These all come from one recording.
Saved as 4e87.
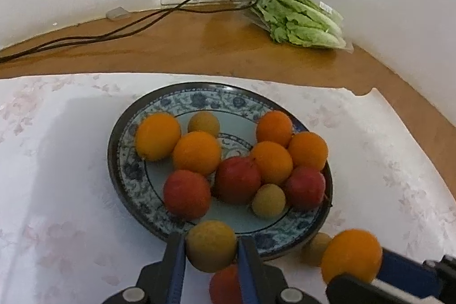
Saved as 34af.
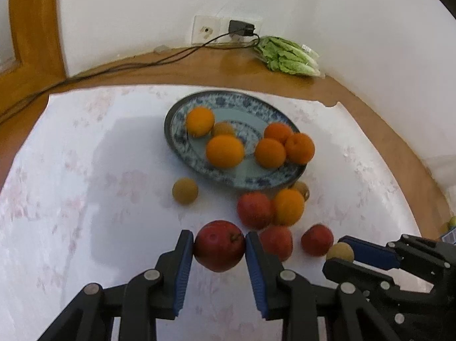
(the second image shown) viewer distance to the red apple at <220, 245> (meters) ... 0.108
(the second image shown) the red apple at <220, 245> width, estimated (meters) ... 0.030
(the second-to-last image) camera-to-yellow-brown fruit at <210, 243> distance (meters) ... 0.112
